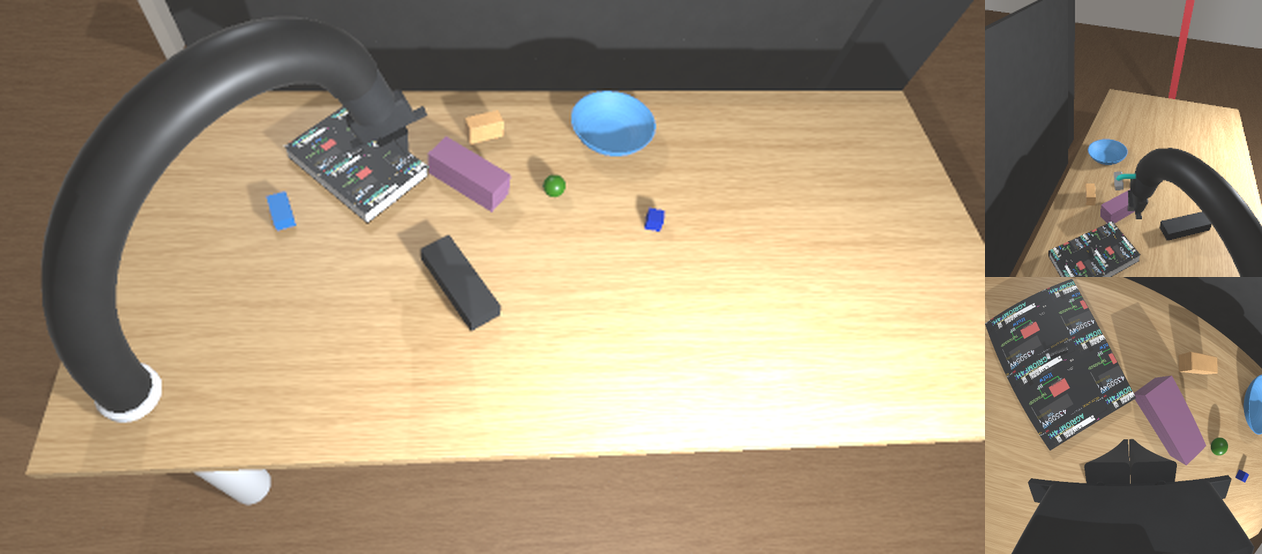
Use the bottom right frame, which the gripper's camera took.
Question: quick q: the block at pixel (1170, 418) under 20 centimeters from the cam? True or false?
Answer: False

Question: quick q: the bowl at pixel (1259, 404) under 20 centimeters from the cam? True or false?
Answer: False

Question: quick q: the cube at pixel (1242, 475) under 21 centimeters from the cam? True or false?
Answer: False

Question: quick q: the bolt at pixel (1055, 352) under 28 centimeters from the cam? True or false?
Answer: True

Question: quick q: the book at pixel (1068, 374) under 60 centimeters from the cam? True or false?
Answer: True

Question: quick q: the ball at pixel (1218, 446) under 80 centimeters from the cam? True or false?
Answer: True

